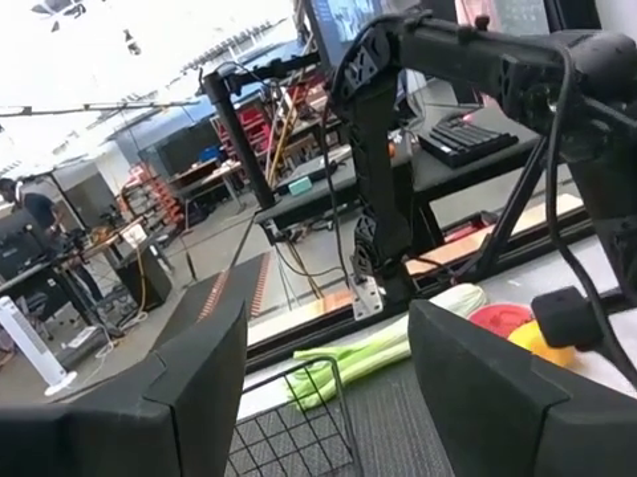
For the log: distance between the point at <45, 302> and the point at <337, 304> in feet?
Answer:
12.7 feet.
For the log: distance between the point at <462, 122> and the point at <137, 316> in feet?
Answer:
12.1 feet.
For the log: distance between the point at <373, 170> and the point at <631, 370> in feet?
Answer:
1.1 feet.
